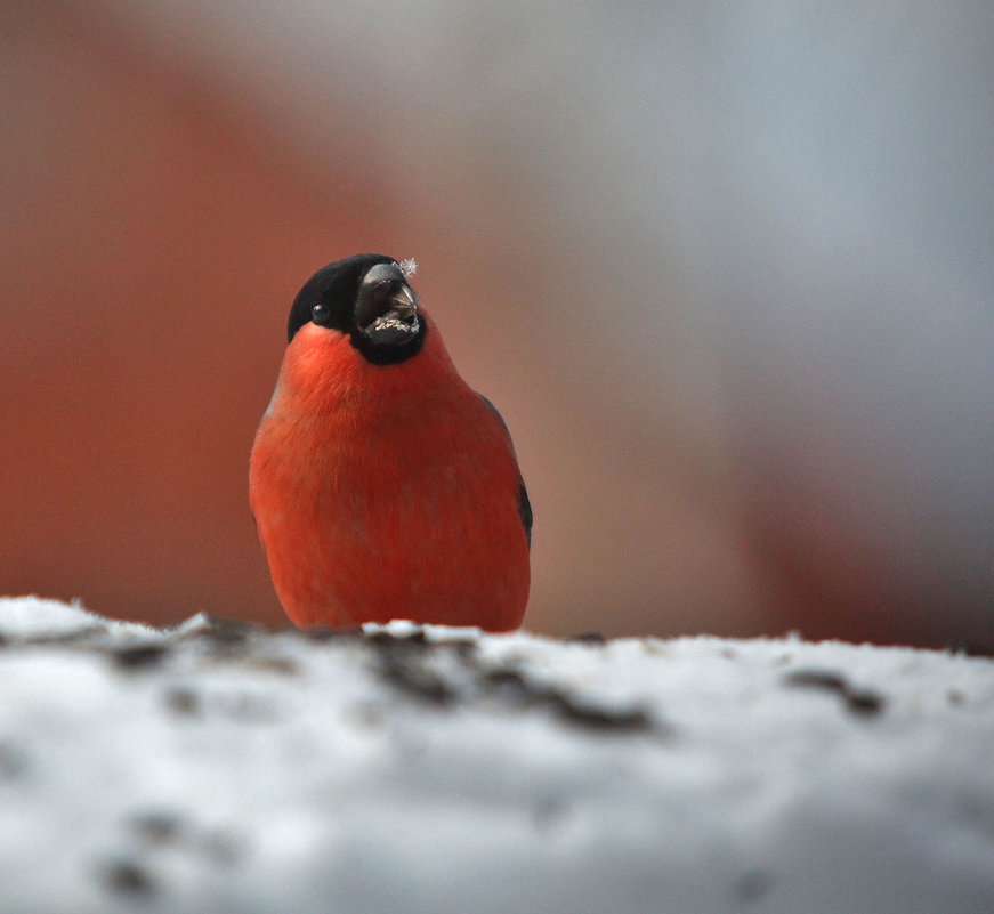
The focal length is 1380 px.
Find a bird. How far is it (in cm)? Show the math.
Pixel: (386, 466)
Edges: (328, 267), (430, 623)
Span in the image = √((430 − 328)² + (623 − 267)²) = 370 px
Real span ≈ 9.0 cm
Distance from the camera = focal length × real span ÷ span in the image = 1380 × 9.0 ÷ 370 = 33.6 cm
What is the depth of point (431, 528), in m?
0.33
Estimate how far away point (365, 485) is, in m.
0.32
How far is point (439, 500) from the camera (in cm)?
32.9
